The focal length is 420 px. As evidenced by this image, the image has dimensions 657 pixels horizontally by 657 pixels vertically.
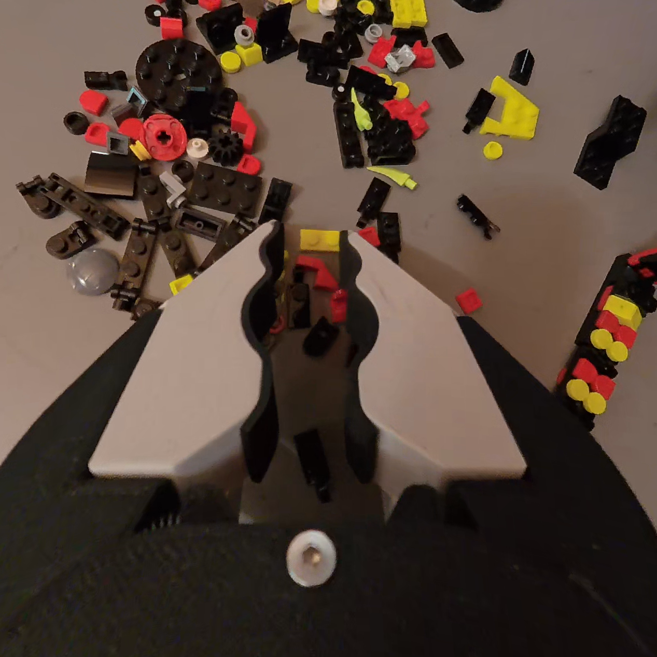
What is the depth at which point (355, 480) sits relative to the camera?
0.501ft

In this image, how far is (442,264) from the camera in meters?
0.169

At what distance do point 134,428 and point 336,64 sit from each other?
6.38 inches

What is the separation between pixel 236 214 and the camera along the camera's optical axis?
149 millimetres

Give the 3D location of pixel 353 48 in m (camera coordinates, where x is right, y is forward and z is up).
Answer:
(0.011, 0.165, 0.121)

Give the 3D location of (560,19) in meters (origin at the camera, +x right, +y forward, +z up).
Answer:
(0.120, 0.198, 0.160)

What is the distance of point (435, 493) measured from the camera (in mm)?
64

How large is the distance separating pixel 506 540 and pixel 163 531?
0.045 metres

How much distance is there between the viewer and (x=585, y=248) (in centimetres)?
18.6

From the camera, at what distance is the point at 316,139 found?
162mm

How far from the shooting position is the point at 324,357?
0.154 m

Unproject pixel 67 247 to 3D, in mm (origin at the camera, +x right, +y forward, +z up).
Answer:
(-87, 134, 28)

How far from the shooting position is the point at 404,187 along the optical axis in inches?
6.65

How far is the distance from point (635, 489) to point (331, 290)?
14.4cm

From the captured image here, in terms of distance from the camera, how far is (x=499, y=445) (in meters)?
0.071

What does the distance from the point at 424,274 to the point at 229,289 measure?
9.1cm
